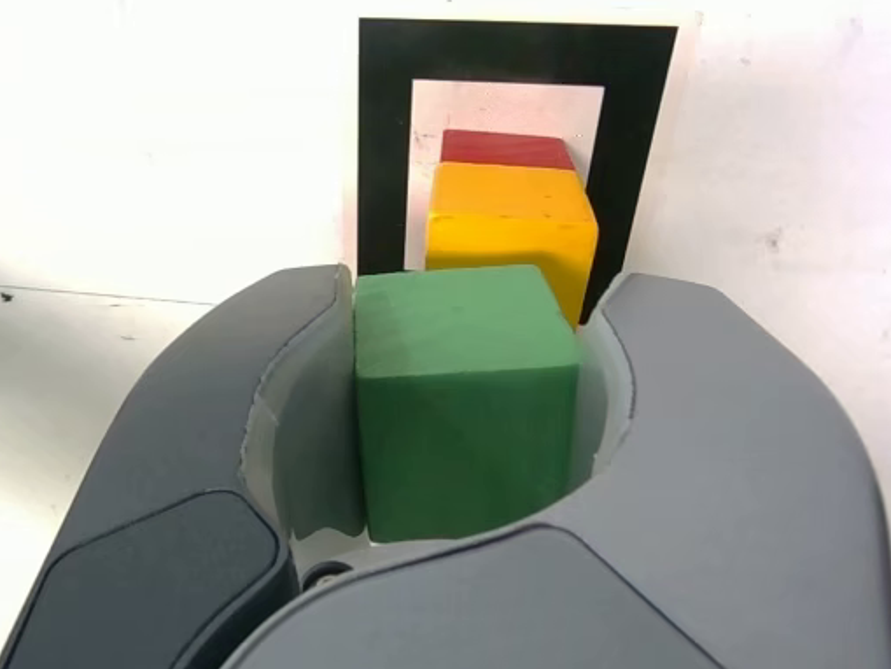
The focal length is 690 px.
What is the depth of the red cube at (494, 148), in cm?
21.4
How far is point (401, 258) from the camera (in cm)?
25.9
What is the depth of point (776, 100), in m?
0.211
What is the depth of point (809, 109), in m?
0.211
